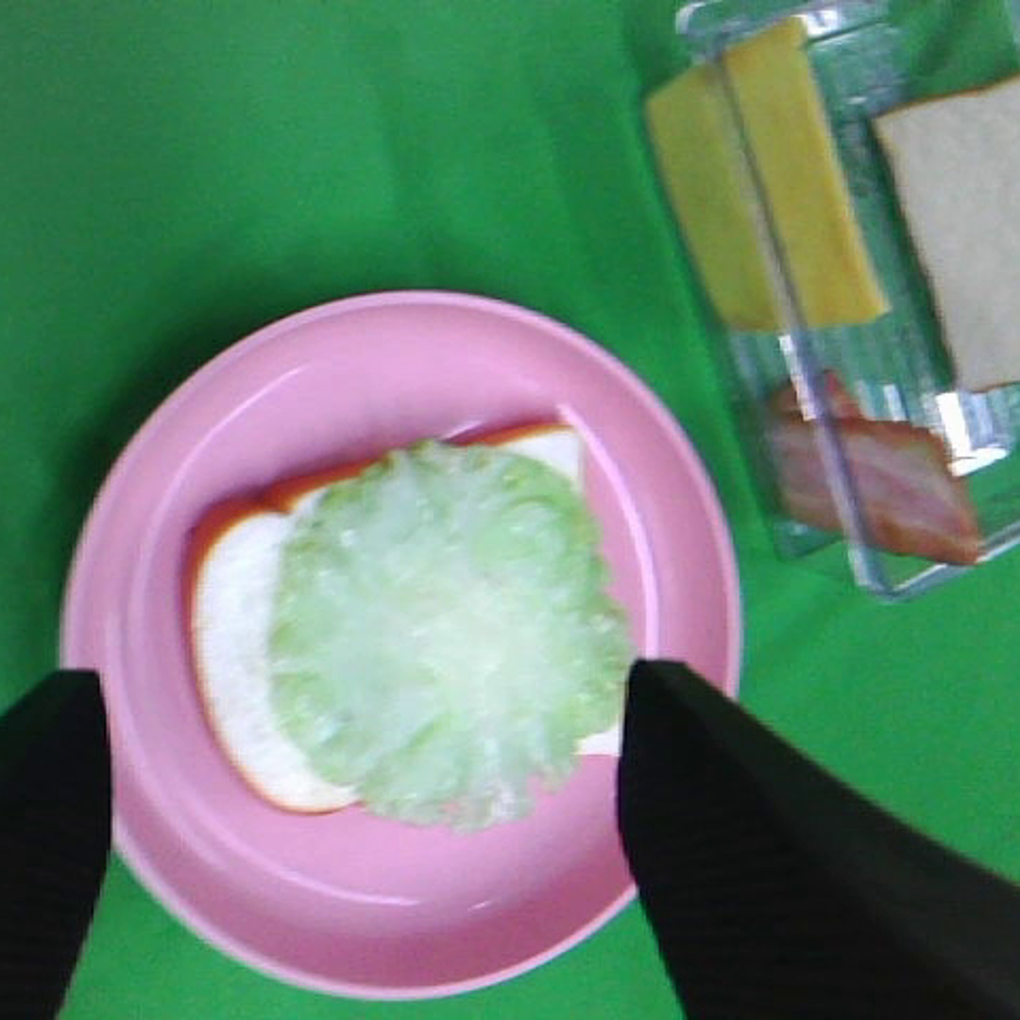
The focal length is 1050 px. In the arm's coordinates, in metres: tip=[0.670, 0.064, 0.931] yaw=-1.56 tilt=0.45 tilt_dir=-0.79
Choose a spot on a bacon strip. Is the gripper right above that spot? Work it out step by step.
Bacon strip: at (914, 504)
Spot straight below the gripper: (134, 541)
Offset right in the image ~ 0.215 m
Offset up in the image ~ 0.013 m
Image right, in the arm's axes = (cos(yaw), sin(yaw)) = (cos(-1.56), sin(-1.56)) = (0.011, -1.000)
Image up, in the arm's axes = (-sin(yaw), cos(yaw)) = (1.000, 0.011)
Move = offset right * image right + offset up * image up = 0.215 * (0.011, -1.000) + 0.013 * (1.000, 0.011) = (0.015, -0.215) m
Target = tip + move = (0.670, 0.064) + (0.015, -0.215) = (0.685, -0.151) m
Distance to move = sqrt(0.015**2 + (-0.215)**2) = 0.216 m
Lined up (within 0.02 m)? 0.216 >= 0.02, so no
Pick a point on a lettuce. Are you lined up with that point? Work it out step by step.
Lettuce: at (453, 638)
Spot straight below the gripper: (134, 541)
Offset right in the image ~ 0.092 m
Offset up in the image ~ -0.029 m
Image right, in the arm's axes = (cos(yaw), sin(yaw)) = (cos(-1.56), sin(-1.56)) = (0.011, -1.000)
Image up, in the arm's axes = (-sin(yaw), cos(yaw)) = (1.000, 0.011)
Move = offset right * image right + offset up * image up = 0.092 * (0.011, -1.000) + (-0.029) * (1.000, 0.011) = (-0.028, -0.092) m
Target = tip + move = (0.670, 0.064) + (-0.028, -0.092) = (0.642, -0.028) m
Distance to move = sqrt((-0.028)**2 + (-0.092)**2) = 0.096 m
Lined up (within 0.02 m)? 0.096 >= 0.02, so no
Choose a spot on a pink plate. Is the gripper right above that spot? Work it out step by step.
Pink plate: at (349, 902)
Spot straight below the gripper: (134, 541)
Offset right in the image ~ 0.066 m
Offset up in the image ~ -0.112 m
Image right, in the arm's axes = (cos(yaw), sin(yaw)) = (cos(-1.56), sin(-1.56)) = (0.011, -1.000)
Image up, in the arm's axes = (-sin(yaw), cos(yaw)) = (1.000, 0.011)
Move = offset right * image right + offset up * image up = 0.066 * (0.011, -1.000) + (-0.112) * (1.000, 0.011) = (-0.111, -0.067) m
Target = tip + move = (0.670, 0.064) + (-0.111, -0.067) = (0.559, -0.003) m
Distance to move = sqrt((-0.111)**2 + (-0.067)**2) = 0.130 m
Lined up (within 0.02 m)? 0.130 >= 0.02, so no
